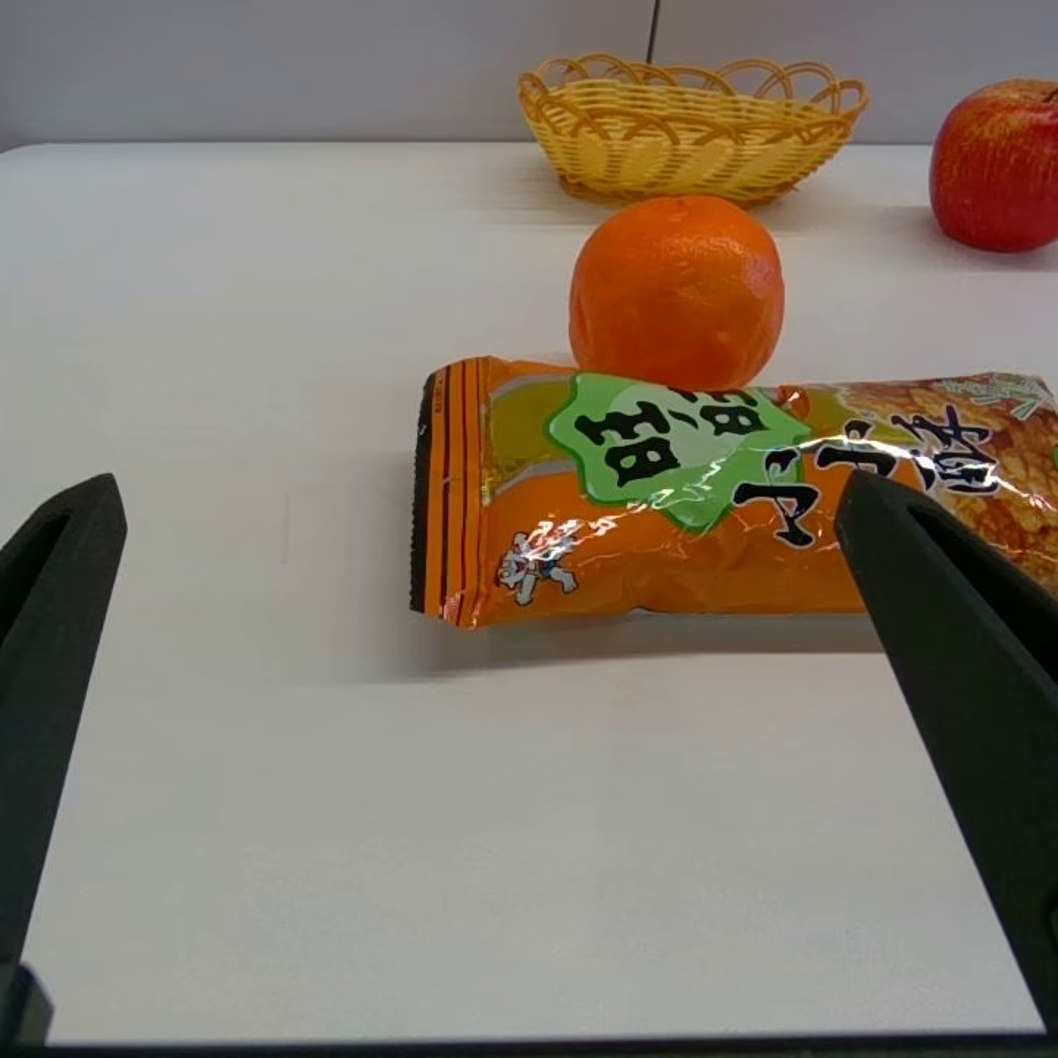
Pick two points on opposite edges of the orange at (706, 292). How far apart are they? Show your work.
Real size ≈ 7.3 cm
Opposite edges: (570, 285), (784, 297)
Size in the image = √((784 − 570)² + (297 − 285)²) = 214 px
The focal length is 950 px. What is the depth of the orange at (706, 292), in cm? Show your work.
Depth = focal length × real size ÷ size in the image = 950 × 7.3 ÷ 214 = 32.4 cm
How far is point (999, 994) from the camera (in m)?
0.198
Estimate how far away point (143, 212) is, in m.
0.512
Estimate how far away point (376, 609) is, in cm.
28.3
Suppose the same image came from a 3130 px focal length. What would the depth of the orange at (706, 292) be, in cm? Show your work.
Depth = focal length × real size ÷ size in the image = 3130 × 7.3 ÷ 214 = 106.8 cm
